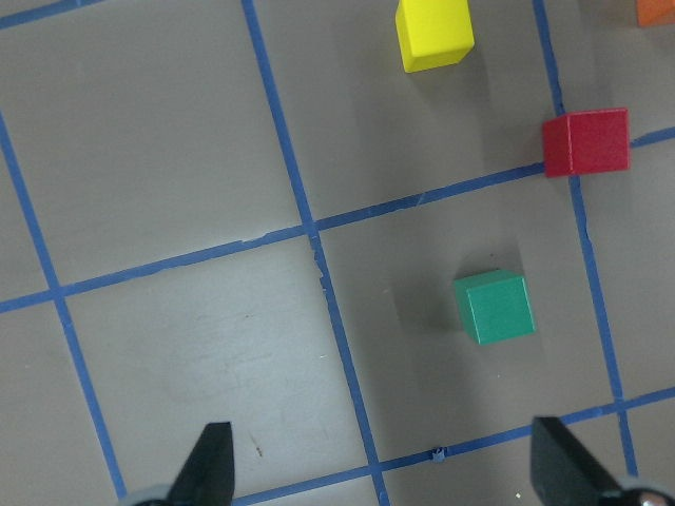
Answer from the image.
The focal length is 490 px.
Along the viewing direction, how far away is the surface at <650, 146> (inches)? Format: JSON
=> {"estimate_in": 17.3}
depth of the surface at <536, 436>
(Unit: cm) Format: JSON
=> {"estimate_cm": 14.1}
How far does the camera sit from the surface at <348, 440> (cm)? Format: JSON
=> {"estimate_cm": 46.3}
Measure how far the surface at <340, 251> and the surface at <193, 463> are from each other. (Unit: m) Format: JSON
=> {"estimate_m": 0.330}
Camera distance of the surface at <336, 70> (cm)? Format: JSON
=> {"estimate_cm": 42.7}
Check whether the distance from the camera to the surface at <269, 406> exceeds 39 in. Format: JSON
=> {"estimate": false}
